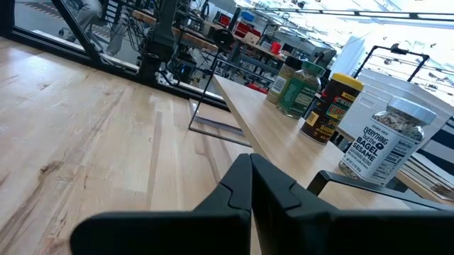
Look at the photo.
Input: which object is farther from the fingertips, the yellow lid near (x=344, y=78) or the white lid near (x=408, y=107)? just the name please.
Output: the yellow lid
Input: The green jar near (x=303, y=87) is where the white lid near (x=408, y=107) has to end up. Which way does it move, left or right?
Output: left
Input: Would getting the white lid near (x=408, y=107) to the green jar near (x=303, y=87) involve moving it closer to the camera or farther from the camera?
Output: farther
